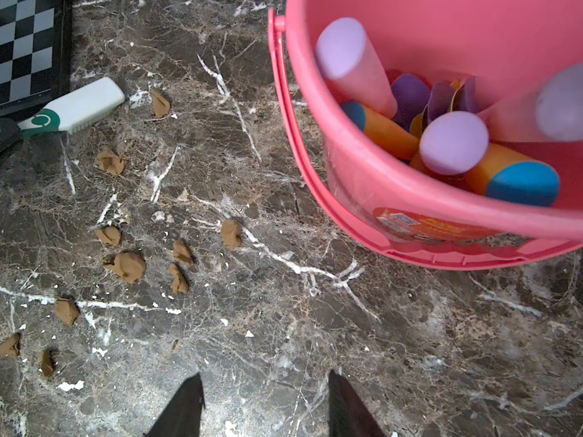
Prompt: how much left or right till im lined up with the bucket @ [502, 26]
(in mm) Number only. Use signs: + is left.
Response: -178

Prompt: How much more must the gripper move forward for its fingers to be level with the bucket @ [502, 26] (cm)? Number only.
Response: 18.8

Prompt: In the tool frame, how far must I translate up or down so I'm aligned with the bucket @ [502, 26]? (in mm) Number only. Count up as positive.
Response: 120

